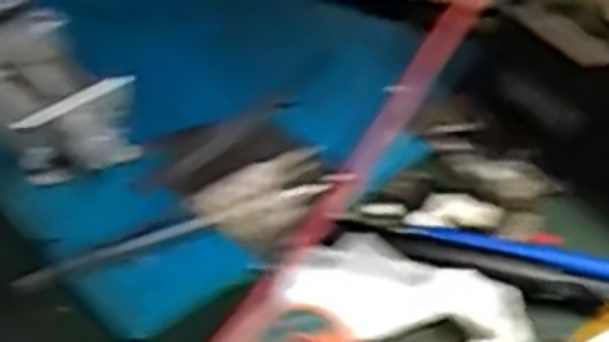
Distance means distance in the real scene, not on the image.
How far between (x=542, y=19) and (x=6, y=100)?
25.7cm

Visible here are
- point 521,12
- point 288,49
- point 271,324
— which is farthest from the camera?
point 288,49

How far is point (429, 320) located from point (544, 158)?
108 mm

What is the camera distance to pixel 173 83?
1.731 ft

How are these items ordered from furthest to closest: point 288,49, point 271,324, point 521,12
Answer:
point 288,49 → point 521,12 → point 271,324

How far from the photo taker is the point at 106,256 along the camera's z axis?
1.487 ft

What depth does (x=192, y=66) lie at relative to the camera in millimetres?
542

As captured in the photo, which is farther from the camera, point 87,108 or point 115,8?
point 115,8

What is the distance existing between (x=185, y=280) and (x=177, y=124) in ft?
0.300

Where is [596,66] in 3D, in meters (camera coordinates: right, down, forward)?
(0.118, -0.042, 0.458)

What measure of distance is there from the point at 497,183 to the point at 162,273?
157 millimetres

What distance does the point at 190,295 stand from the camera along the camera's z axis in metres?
0.459

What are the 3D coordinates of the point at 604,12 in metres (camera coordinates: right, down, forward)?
(0.119, -0.063, 0.452)

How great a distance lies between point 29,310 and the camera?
1.456 feet

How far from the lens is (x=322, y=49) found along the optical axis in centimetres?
56.8

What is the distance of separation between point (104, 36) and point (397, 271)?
204 millimetres

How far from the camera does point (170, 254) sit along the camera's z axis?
46.2 centimetres

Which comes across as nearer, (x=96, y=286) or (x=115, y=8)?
(x=96, y=286)

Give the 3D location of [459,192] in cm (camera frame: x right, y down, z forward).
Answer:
(6.8, 1.0, 49.2)

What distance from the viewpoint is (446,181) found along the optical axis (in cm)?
49.7

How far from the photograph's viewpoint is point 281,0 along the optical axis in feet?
1.948

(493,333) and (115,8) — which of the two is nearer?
(493,333)
